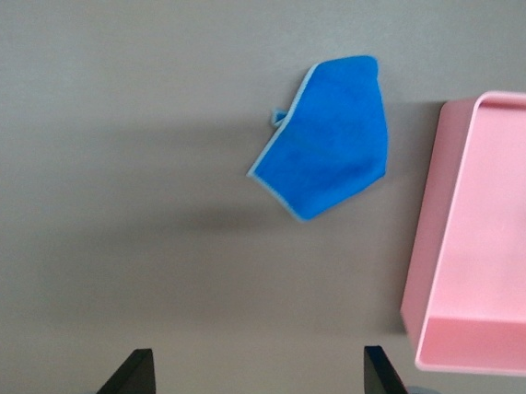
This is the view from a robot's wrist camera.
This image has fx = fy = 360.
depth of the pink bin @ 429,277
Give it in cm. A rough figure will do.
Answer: Maybe 41 cm.
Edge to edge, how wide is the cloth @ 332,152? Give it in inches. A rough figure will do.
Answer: Approximately 7 in.
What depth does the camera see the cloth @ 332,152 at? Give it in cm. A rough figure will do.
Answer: Roughly 43 cm from the viewpoint.
